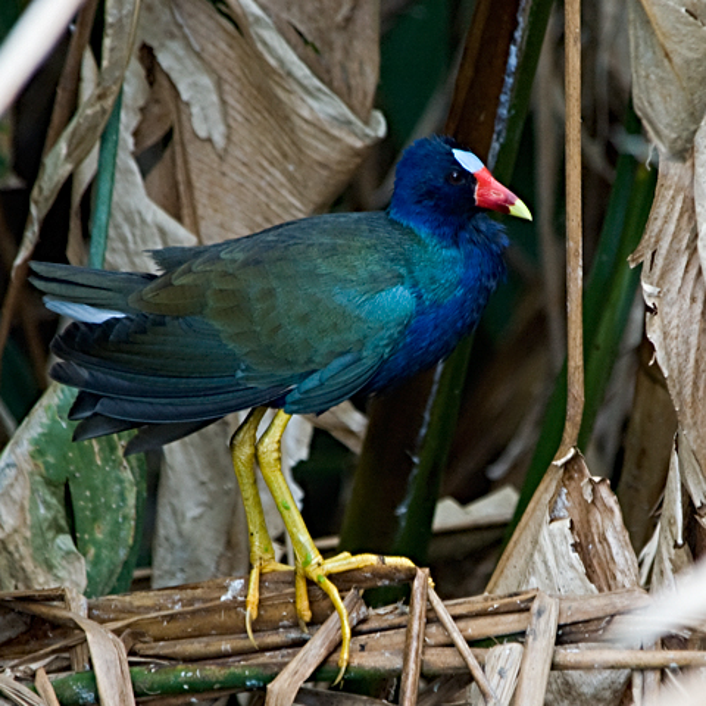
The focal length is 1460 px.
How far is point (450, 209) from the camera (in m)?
0.747
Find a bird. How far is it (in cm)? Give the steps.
Location: (283, 330)
Opposite edges: (75, 436), (525, 206)
Span in the image = √((525 − 75)² + (436 − 206)²) = 505 px
True span ≈ 25.0 cm
Depth = focal length × true span / span in the image = 1460 × 25.0 / 505 = 72.3 cm
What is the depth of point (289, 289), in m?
0.722
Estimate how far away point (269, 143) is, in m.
0.813
